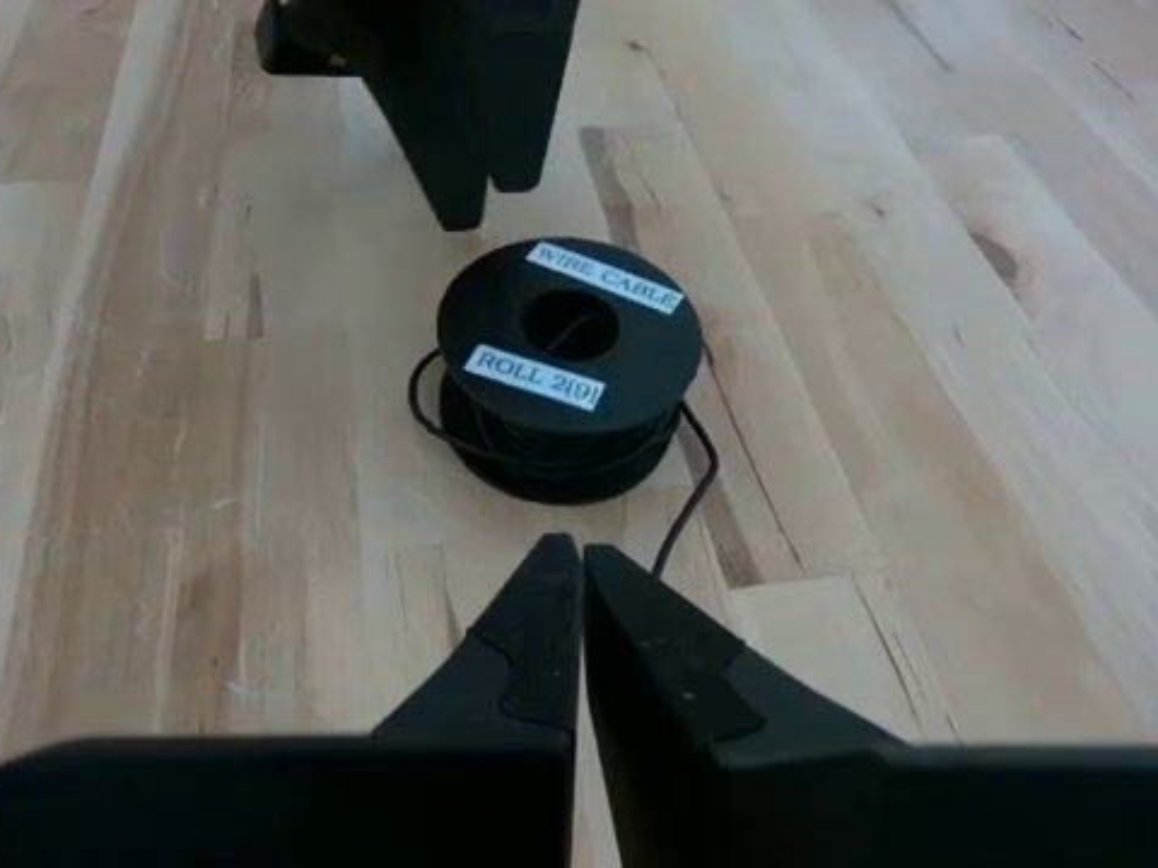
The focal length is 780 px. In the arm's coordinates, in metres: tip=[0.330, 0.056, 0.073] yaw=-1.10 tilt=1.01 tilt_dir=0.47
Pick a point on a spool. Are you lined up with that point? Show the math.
Spool: at (570, 362)
Spot straight below the gripper: (553, 740)
Offset right in the image ≈ 0.004 m
Offset up in the image ≈ 0.080 m
Image right, in the arm's axes = (cos(yaw), sin(yaw)) = (cos(-1.10), sin(-1.10)) = (0.454, -0.891)
Image up, in the arm's axes = (-sin(yaw), cos(yaw)) = (0.891, 0.454)
Move = offset right · image right + offset up · image up = 0.004 · (0.454, -0.891) + 0.080 · (0.891, 0.454) = (0.073, 0.033) m
Target = tip + move = (0.330, 0.056) + (0.073, 0.033) = (0.403, 0.089) m
Length of the move = √(0.073² + 0.033²) = 0.080 m
Lined up (within 0.02 m)? 0.080 ≥ 0.02, so no
